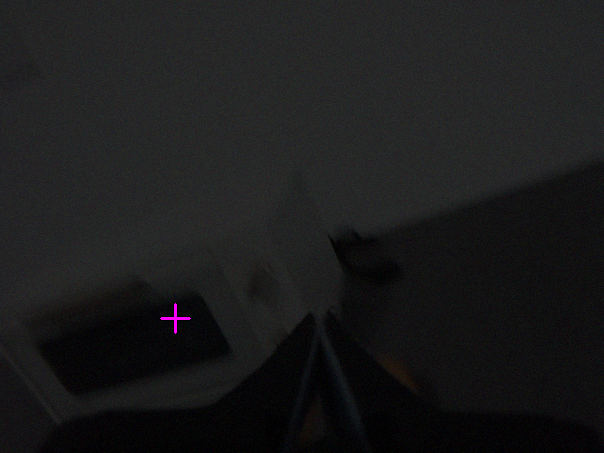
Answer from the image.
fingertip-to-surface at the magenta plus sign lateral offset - left: 155 mm
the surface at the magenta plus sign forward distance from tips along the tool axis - 301 mm
